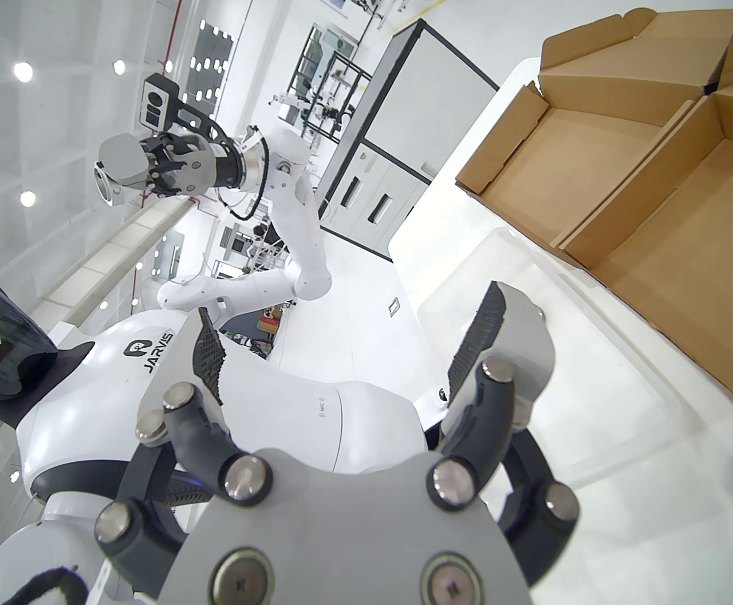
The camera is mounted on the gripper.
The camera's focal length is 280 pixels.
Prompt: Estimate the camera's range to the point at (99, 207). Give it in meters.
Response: 4.79m

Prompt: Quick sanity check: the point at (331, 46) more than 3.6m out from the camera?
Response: yes

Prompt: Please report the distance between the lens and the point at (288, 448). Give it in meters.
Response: 0.41m

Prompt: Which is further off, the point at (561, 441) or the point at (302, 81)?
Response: the point at (302, 81)

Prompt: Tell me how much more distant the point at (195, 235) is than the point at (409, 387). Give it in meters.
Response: 4.12m

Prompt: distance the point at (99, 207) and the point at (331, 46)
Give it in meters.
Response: 5.04m

